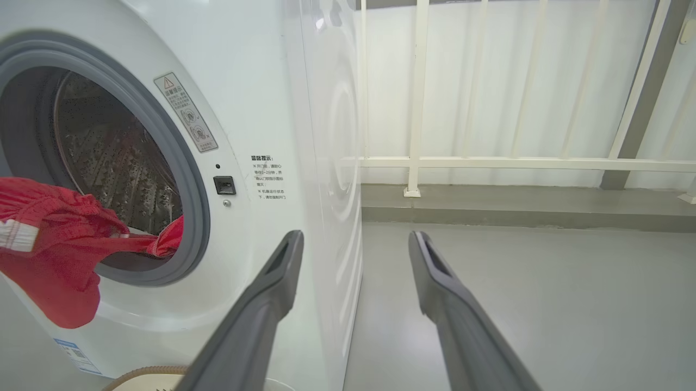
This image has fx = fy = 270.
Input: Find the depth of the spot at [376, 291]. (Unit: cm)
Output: 73.8 cm
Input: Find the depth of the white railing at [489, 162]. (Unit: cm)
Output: 101.5 cm
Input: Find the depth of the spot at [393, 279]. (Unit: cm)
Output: 77.7 cm
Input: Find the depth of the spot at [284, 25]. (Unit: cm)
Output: 20.6 cm
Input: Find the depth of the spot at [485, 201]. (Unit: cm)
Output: 105.3 cm
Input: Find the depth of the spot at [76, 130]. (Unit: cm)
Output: 43.2 cm
